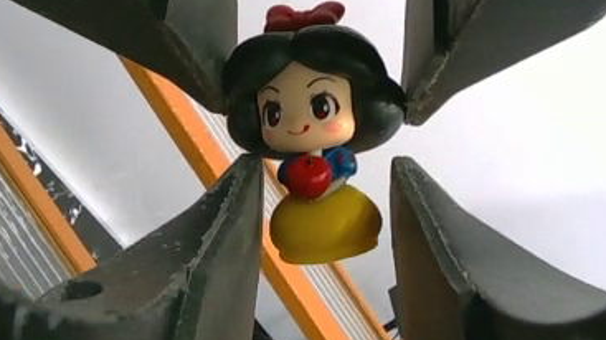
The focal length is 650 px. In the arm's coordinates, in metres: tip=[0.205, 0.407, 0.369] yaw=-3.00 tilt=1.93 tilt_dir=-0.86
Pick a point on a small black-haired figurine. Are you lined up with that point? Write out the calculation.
Small black-haired figurine: at (309, 122)
Spot straight below the gripper: (324, 164)
Offset right in the picture ≈ -0.013 m
Offset up in the picture ≈ -0.014 m (measured in the arm's xy plane; from this camera angle, the point appears above the landing spot)
Picture right, in the arm's axes = (cos(yaw), sin(yaw)) = (cos(-3.00), sin(-3.00)) = (-0.990, -0.141)
Picture up, in the arm's axes = (-sin(yaw), cos(yaw)) = (0.141, -0.990)
Move = offset right × picture right + offset up × picture up = -0.013 × (-0.990, -0.141) + (-0.014) × (0.141, -0.990) = (0.011, 0.016) m
Target = tip + move = (0.205, 0.407) + (0.011, 0.016) = (0.216, 0.423) m
Distance to move = √(0.011² + 0.016²) = 0.019 m
Lined up (within 0.02 m)? 0.019 < 0.02, so yes
